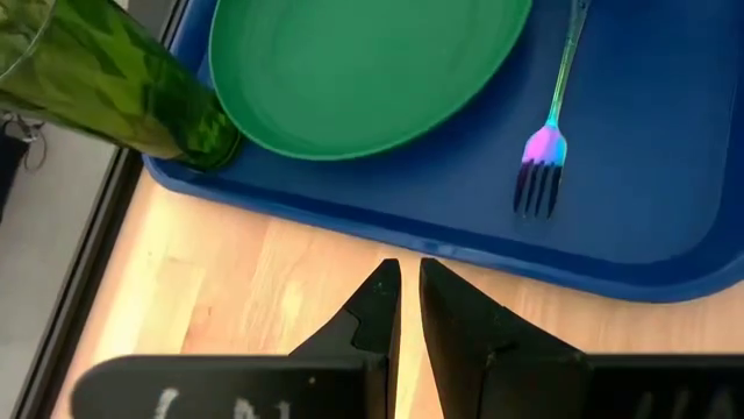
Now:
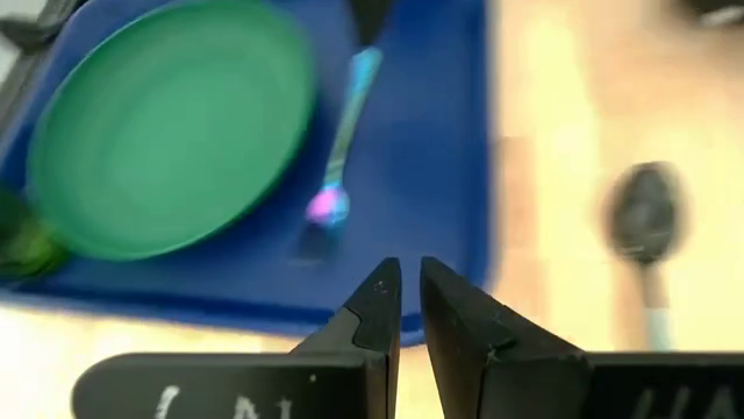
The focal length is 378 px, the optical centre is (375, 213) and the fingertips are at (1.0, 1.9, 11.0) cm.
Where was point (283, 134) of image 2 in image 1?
[484, 48]
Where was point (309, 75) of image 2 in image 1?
out of view
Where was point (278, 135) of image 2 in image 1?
[478, 49]
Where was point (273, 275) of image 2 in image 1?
[467, 200]
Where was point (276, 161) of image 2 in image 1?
[473, 81]
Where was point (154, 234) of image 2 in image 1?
[329, 138]
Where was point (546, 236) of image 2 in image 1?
out of view
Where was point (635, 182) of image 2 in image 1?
out of view
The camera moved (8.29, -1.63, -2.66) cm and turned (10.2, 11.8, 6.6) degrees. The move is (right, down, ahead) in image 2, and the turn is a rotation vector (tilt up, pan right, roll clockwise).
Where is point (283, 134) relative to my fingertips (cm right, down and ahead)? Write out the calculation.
Match in image 1: (484, 48)
Lens distortion: small
Corrected for the turn = (484, 48) rotated by (-10.2, -11.8, -6.6) degrees = (385, 121)
Disparity in x = 385 − 283 = 102 px
Pixels from centre = 385 − 375 = 10 px
Depth = (focal length × move right − pixels from centre × move ahead) / disparity = (378 × 8.29 − 10 × (-2.66)) / 102 = (3133.62 − (-26.6)) / 102 = 3160.22 / 102 = 31.0 cm
Right of the camera = (x − centre x) × depth / focal length = (283 − 375) × 31.0 / 378 = -7.5 cm
Down from the camera = (y − centre y) × depth / focal length = (134 − 213) × 31.0 / 378 = -6.5 cm
From the fingertips = (right, down, depth) − fingertips = (-7.5, -6.5, 31.0) − (1.0, 1.9, 11.0) = (-8.5, -8.4, 20.0) cm
Between the fingers? no
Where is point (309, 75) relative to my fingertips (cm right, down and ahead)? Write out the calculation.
Match in image 1: out of view, so can't triangulate
Depth ≈ 29.0 cm
Right of the camera = (x − centre x) × depth / focal length = (309 − 375) × 29.0 / 378 = -5.1 cm
Down from the camera = (y − centre y) × depth / focal length = (75 − 213) × 29.0 / 378 = -10.6 cm
From the fingertips = (right, down, depth) − fingertips = (-5.1, -10.6, 29.0) − (1.0, 1.9, 11.0) = (-6.1, -12.5, 18.0) cm
Between the fingers? no
